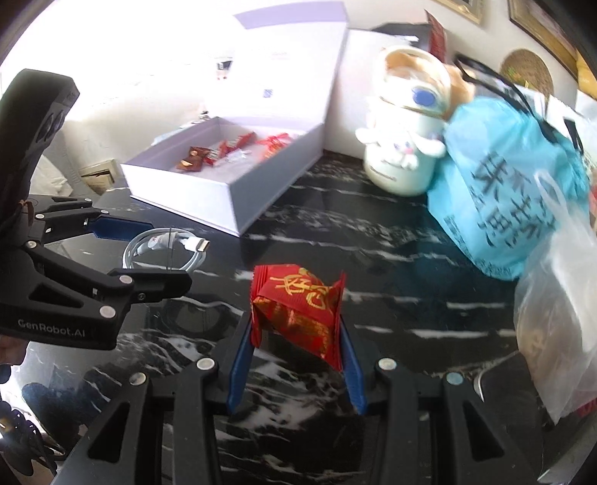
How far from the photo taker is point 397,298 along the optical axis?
18.1 cm

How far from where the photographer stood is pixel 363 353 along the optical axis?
7.8cm

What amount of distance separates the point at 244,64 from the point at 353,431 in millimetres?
554

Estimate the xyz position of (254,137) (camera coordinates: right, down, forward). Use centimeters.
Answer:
(-8.0, -19.5, 40.2)

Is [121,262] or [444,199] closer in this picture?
[121,262]

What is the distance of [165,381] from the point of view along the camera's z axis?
0.204 ft

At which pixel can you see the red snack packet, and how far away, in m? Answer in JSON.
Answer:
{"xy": [298, 310], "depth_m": 0.094}

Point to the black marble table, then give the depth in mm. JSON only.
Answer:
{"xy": [372, 237], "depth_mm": 233}

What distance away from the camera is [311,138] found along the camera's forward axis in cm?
31.4

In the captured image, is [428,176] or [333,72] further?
[333,72]

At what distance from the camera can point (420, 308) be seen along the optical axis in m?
0.172

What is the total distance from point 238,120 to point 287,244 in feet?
1.004

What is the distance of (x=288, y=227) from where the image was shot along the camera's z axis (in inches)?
9.52

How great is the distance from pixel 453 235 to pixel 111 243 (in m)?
0.407

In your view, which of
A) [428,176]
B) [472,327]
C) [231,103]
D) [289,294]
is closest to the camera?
[289,294]

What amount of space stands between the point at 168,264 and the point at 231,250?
0.215 feet

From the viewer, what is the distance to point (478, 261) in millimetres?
196

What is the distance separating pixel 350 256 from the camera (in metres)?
0.214

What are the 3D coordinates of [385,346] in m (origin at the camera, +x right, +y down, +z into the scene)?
(0.064, 0.075, 0.151)
